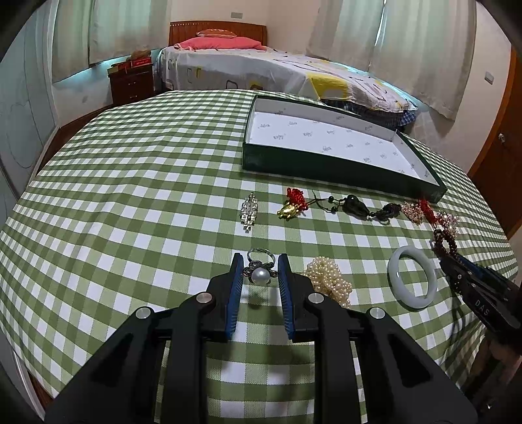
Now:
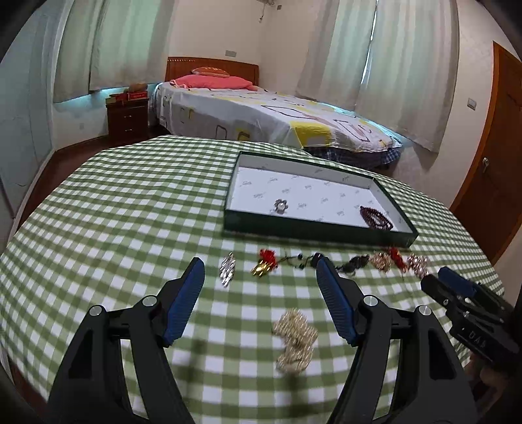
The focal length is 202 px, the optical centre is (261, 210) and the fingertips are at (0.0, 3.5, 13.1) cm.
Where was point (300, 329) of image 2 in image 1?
[331, 279]
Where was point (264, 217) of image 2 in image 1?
[291, 152]
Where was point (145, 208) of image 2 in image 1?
[152, 153]
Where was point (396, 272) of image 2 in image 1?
[428, 226]
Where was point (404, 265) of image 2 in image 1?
[435, 219]
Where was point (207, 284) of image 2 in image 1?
[224, 230]
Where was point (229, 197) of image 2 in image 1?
[247, 137]
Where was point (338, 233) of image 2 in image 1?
[369, 178]
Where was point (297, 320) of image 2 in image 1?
[327, 268]
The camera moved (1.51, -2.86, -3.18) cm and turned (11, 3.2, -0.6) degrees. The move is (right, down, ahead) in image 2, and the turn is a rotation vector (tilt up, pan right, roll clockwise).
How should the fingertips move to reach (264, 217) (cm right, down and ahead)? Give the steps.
Same point in image 1: (291, 152)
Lens distortion: too large to triangulate
Depth: about 24.7 cm
Right of the camera = (x - centre x) * depth / focal length = (264 - 261) * 24.7 / 202 = 0.4 cm
Down from the camera = (y - centre y) * depth / focal length = (217 - 210) * 24.7 / 202 = 0.9 cm
Offset = (right, down, depth) - fingertips = (0.4, 0.9, 24.7) - (0.0, 3.5, 13.1) = (0.4, -2.6, 11.6) cm
Would the fingertips close on that exact spot? no
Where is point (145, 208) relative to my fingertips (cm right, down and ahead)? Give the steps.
Same point in image 1: (152, 153)
Lens distortion: too large to triangulate
Depth: about 26.7 cm
Right of the camera: about -17.4 cm
Down from the camera: about -0.3 cm
Offset = (right, down, depth) - fingertips = (-17.4, -0.3, 26.7) - (0.0, 3.5, 13.1) = (-17.4, -3.8, 13.6) cm
Would the fingertips close on that exact spot? no
